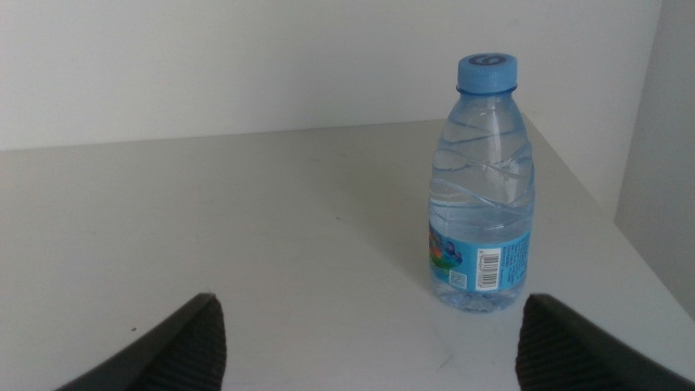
(1) The blue cap @ (485, 68) is bigger than the bottle @ (481, 184) in real life: true or false?
Solution: false
(2) Counting pixel rows from the top of the image, which of the bottle @ (481, 184) or the blue cap @ (485, 68) has the higher row index?
Solution: the bottle
(3) Held at the same distance in front of a wrist camera, which would block less of the view, the blue cap @ (485, 68) or the bottle @ (481, 184)?
Solution: the blue cap
